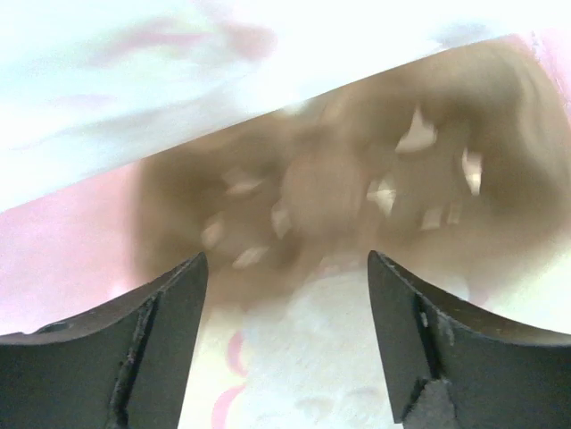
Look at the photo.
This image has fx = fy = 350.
Hey, which is nearer the camera, pixel column 383, row 208 or pixel column 129, row 386?
pixel column 129, row 386
For this image, is pixel column 510, row 113 less than 30 centimeters away from the camera?
yes
Kindly provide the distance between pixel column 210, row 171 and pixel column 510, row 113.
15.8 centimeters
